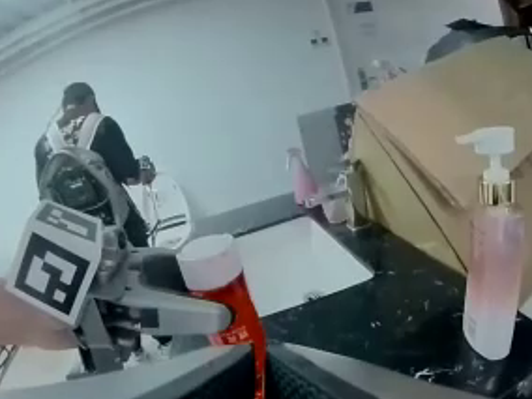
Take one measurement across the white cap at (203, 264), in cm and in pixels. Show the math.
Actual size ≈ 5.2 cm
Endpoints: (183, 271), (238, 253)
Apparent size = √((238 - 183)² + (271 - 253)²) = 58 px
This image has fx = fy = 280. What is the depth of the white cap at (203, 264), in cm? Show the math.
Distance from the camera = focal length × actual size / apparent size = 280 × 5.2 / 58 = 25.1 cm
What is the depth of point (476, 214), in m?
0.250
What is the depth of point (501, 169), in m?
0.219
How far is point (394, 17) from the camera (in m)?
2.708
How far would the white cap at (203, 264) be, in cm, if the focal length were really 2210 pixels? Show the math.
Distance from the camera = focal length × actual size / apparent size = 2210 × 5.2 / 58 = 198.1 cm
